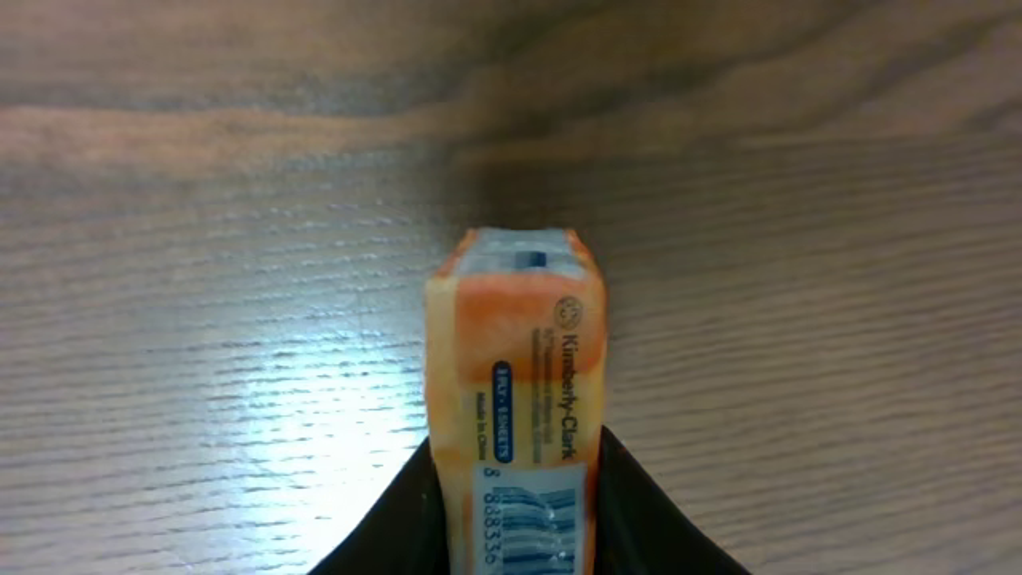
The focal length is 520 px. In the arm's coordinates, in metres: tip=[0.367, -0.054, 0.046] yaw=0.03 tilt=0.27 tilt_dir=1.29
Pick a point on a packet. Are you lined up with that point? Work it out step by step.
Packet: pixel (516, 296)
Spot straight below the gripper: (505, 475)
Gap right in the picture ≈ 0.000 m
Gap up in the picture ≈ 0.037 m
Picture right, in the arm's axes = (cos(yaw), sin(yaw)) = (cos(0.03), sin(0.03)) = (1.000, 0.030)
Picture up, in the arm's axes = (-sin(yaw), cos(yaw)) = (-0.030, 1.000)
Move = gap right × picture right + gap up × picture up = 0.000 × (1.000, 0.030) + 0.037 × (-0.030, 1.000) = (-0.001, 0.037) m
New position = tip + move = (0.367, -0.054) + (-0.001, 0.037) = (0.366, -0.017) m
Length of the move = √((-0.001)² + 0.037²) = 0.037 m
Lined up (within 0.02 m)? 0.037 ≥ 0.02, so no
